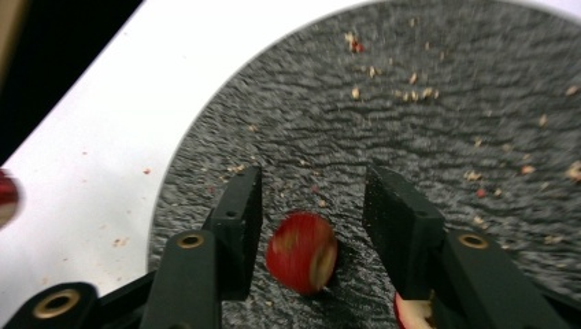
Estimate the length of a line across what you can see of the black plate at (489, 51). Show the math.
Actual span ≈ 18.0 cm
Edges: (173, 163), (570, 163)
Span in pixels = 570 - 173 = 397 px
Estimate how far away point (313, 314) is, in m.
0.116
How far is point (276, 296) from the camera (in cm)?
12.6
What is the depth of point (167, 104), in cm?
25.7
